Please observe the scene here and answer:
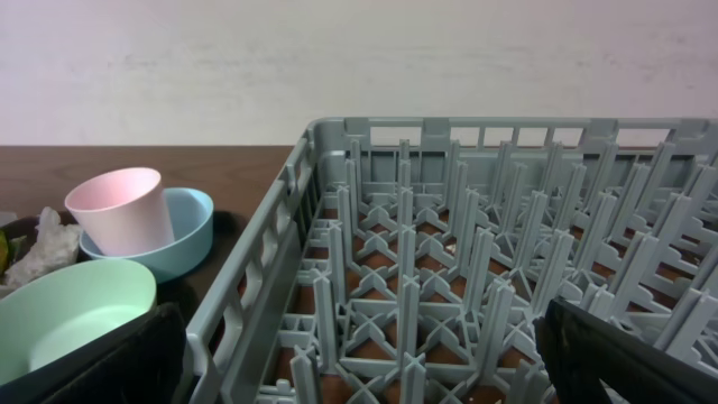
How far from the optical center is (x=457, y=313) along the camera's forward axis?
0.947ft

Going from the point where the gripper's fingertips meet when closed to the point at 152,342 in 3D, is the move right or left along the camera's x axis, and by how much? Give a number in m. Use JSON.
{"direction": "left", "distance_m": 0.046}

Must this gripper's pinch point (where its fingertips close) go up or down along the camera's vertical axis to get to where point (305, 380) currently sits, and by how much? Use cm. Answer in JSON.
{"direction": "down", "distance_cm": 7.6}

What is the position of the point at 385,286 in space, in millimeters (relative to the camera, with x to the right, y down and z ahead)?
(25, 73, 306)

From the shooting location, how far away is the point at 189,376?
6.82 inches

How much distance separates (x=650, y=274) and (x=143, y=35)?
71.7 centimetres

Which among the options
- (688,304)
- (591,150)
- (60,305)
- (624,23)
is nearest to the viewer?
(688,304)

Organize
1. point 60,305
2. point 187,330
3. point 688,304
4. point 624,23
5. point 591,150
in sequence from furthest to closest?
point 624,23
point 591,150
point 60,305
point 688,304
point 187,330

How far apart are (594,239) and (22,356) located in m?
0.46

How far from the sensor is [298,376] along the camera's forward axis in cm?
22.0

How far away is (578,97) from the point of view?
550 mm

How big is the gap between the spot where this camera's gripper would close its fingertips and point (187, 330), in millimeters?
119

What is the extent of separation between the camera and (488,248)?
0.843 feet

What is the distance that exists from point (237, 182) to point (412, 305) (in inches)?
14.56

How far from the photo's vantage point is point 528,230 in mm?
319

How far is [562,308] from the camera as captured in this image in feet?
0.29

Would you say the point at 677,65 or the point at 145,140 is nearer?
the point at 677,65

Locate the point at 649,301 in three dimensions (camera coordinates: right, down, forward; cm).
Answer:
(24.1, 8.3, 29.7)

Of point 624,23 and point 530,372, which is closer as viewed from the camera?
point 530,372

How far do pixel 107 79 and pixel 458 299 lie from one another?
0.65m

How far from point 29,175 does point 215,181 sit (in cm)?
31.3

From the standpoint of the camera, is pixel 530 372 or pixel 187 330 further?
pixel 530 372

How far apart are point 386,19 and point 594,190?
0.35 metres

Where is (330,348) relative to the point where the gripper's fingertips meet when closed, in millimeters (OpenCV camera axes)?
(-17, 67, 154)

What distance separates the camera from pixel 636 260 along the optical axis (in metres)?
0.25

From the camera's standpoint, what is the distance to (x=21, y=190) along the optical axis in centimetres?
52.4

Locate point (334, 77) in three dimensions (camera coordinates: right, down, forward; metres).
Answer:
(-0.033, -0.191, 0.568)
